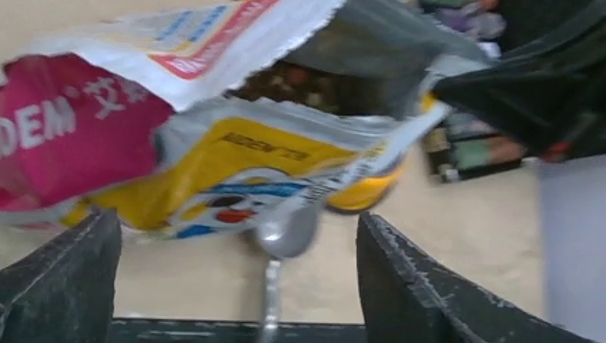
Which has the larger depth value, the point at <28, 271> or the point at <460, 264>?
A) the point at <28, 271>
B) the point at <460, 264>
B
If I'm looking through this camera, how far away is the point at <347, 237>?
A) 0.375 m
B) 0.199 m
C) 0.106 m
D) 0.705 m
D
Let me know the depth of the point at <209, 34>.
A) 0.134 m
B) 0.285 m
B
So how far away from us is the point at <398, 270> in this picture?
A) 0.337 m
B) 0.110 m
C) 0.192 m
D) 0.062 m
B
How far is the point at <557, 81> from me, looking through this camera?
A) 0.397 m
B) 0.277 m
A
